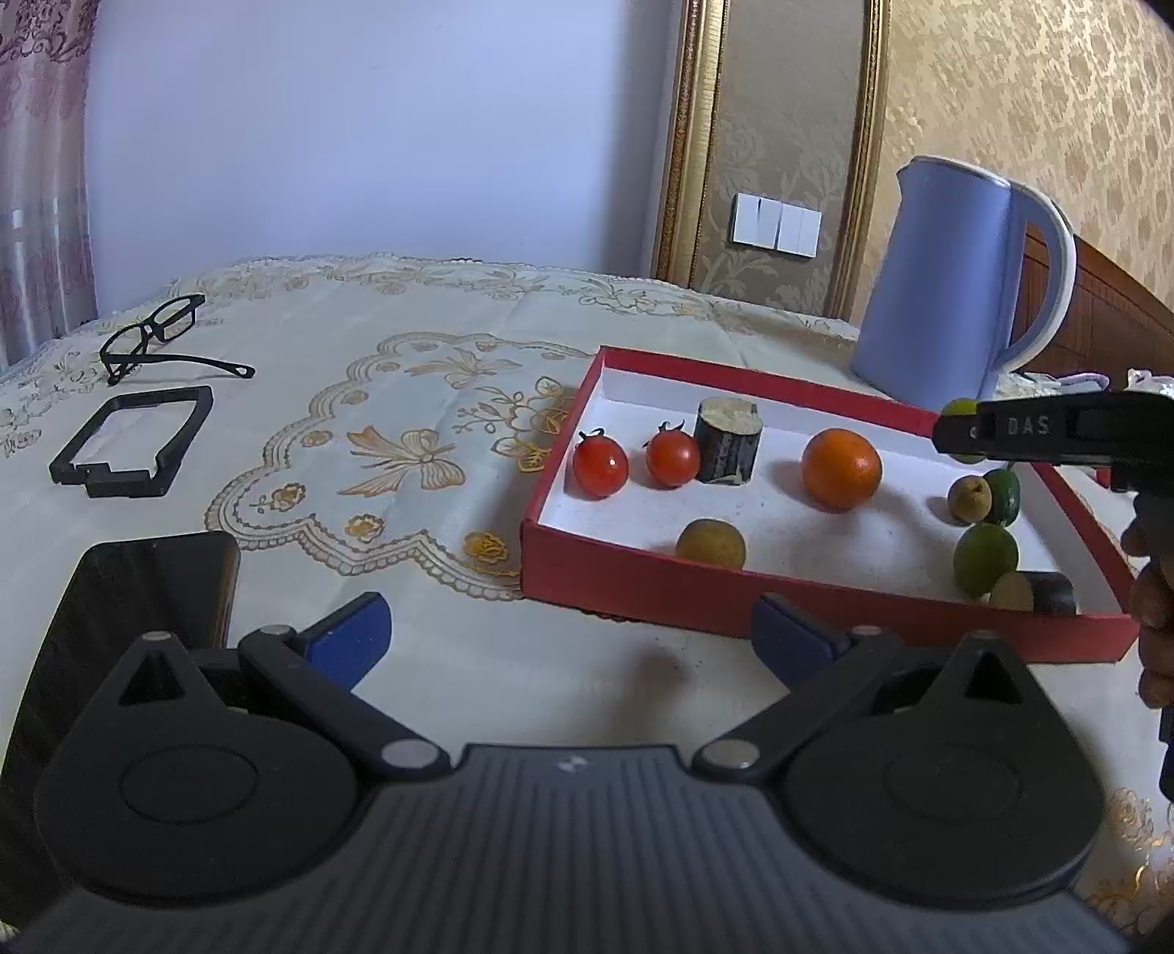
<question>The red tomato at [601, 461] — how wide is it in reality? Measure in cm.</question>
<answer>2.4 cm.</answer>
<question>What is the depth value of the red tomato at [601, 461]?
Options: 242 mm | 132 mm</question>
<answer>242 mm</answer>
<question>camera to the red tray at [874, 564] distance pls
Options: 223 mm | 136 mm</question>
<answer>223 mm</answer>
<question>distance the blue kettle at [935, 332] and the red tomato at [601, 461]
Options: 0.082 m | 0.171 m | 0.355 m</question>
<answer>0.355 m</answer>
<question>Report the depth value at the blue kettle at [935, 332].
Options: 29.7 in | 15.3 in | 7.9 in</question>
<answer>15.3 in</answer>
